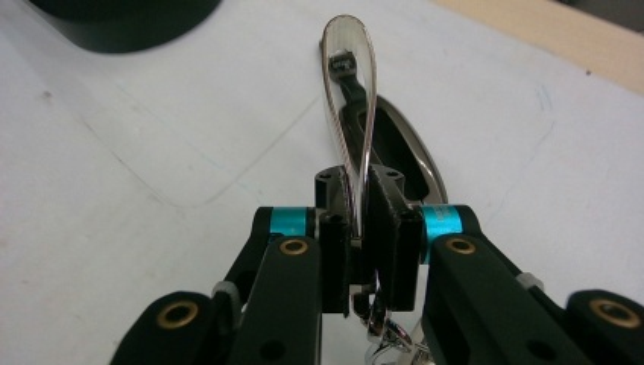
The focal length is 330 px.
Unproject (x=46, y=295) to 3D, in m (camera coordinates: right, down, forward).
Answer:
(-0.149, 0.061, 0.177)

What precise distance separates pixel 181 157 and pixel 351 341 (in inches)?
5.82

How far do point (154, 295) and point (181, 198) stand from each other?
5.6 cm

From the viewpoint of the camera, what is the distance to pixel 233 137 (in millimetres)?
213

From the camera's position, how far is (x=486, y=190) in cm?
18.6

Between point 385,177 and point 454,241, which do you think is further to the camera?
point 385,177

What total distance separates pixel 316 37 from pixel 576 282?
0.222 meters

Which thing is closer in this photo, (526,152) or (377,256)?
(377,256)

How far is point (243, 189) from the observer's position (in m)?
0.196

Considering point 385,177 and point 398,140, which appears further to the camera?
point 398,140

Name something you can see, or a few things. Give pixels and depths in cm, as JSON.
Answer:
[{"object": "metal spoon", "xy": [351, 114], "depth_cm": 19.6}, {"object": "white mat", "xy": [135, 152], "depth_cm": 21.4}]

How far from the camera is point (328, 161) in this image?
0.657 ft

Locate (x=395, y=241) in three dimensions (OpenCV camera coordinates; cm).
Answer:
(1.8, 1.4, 7.9)

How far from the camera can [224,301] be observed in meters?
0.062

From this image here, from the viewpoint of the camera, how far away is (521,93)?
0.699 feet

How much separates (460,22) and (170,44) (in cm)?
22.2

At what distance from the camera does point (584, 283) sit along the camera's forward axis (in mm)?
161

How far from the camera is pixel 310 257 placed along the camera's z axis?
6.8 cm
